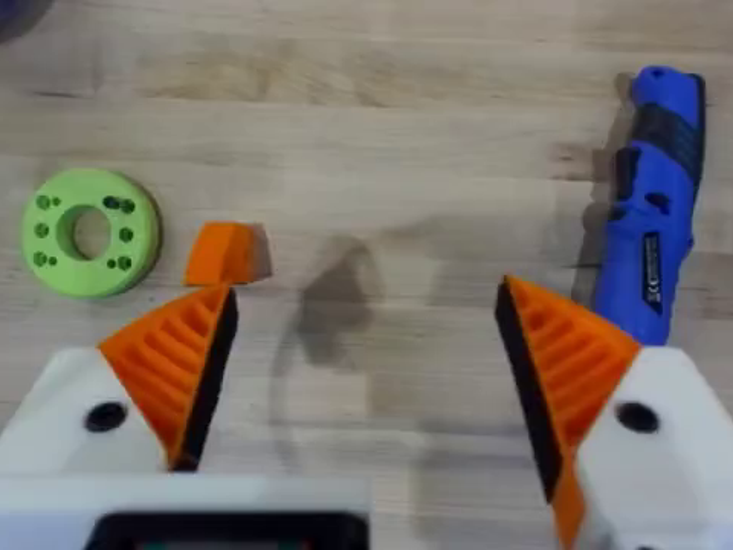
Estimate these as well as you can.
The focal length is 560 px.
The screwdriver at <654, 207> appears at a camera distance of 0.351m.
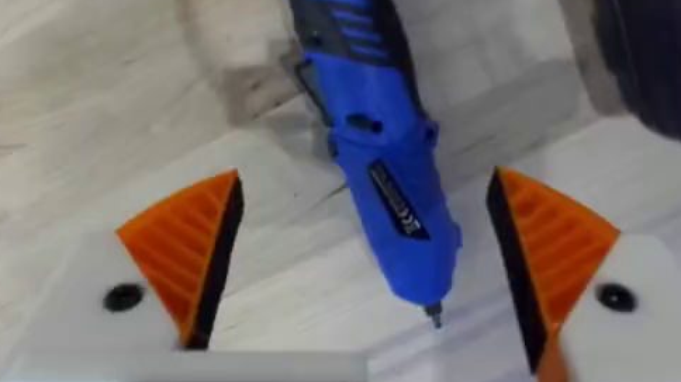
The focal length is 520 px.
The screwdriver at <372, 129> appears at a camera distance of 0.246m.
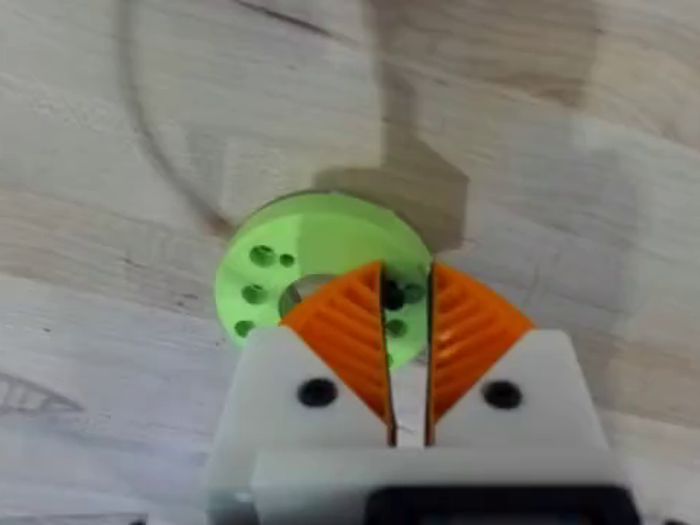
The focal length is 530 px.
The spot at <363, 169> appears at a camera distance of 0.200m.
